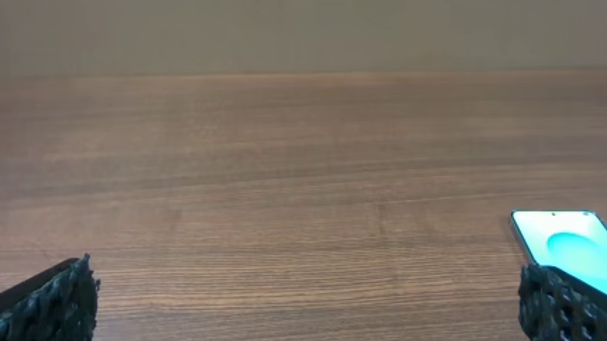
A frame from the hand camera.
Q1. Side of the phone with respect to the end effector: left or right? Reply in plain English.
A1. From the hand's current position, the phone is to the right.

Q2. Along the gripper's pointing direction, how far is the fingertip plane from the phone? Roughly is fine. Reply in plain English.
A2. The approach depth from the fingertips to the phone is about 20 cm.

